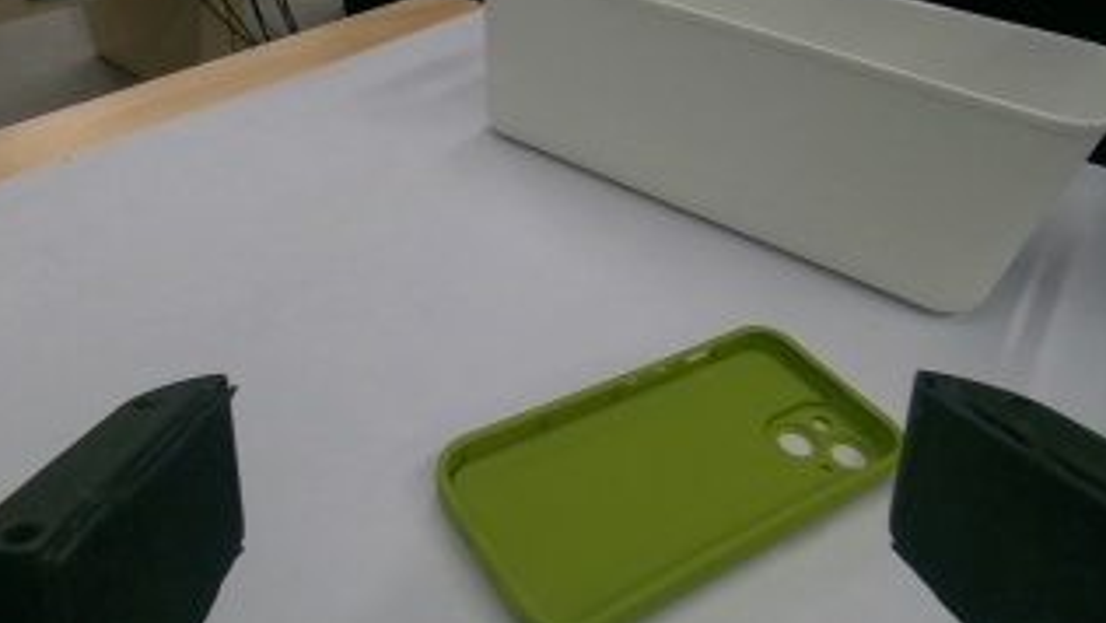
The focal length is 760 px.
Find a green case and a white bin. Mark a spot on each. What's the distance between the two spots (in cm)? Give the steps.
Green case: pixel (638, 481), depth ≈ 25.2 cm
White bin: pixel (866, 124), depth ≈ 29.6 cm
Gap across the image ≈ 16.6 cm
Depth gap = 29.6 - 25.2 = 4.4 cm
Total distance = √(gap across the image² + depth gap²) = √(16.6² + 4.4²) = 17.2 cm
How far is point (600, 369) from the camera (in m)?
0.29
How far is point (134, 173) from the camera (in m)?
0.38
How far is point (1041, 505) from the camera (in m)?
0.07
